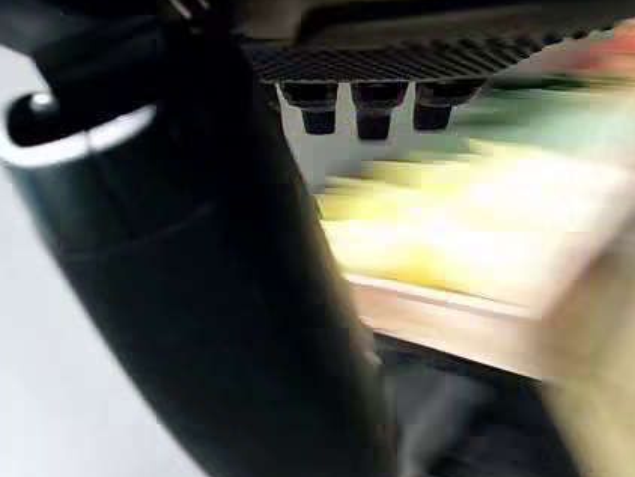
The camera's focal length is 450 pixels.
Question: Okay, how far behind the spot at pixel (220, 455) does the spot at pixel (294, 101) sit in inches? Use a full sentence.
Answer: The spot at pixel (294, 101) is more remote from the camera than the spot at pixel (220, 455) by 2.0 in.

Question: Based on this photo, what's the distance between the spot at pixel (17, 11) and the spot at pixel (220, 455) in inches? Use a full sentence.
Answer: The distance from the spot at pixel (17, 11) to the spot at pixel (220, 455) is 2.5 in.

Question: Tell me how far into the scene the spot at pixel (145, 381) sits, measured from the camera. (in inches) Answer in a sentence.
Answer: The distance from the camera to the spot at pixel (145, 381) comes out to 2.5 in.

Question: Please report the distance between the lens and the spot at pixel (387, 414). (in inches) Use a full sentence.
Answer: From the lens, the spot at pixel (387, 414) is about 3.5 in away.

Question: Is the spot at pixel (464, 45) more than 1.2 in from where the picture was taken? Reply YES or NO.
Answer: YES

